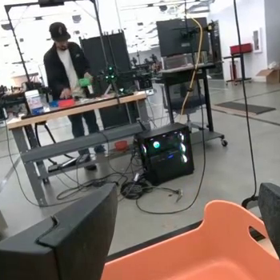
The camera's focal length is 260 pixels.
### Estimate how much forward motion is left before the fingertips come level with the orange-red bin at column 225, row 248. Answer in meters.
The orange-red bin at column 225, row 248: 0.152 meters.

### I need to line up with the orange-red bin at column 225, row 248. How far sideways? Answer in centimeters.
For the orange-red bin at column 225, row 248: 6.4 centimeters to the right.

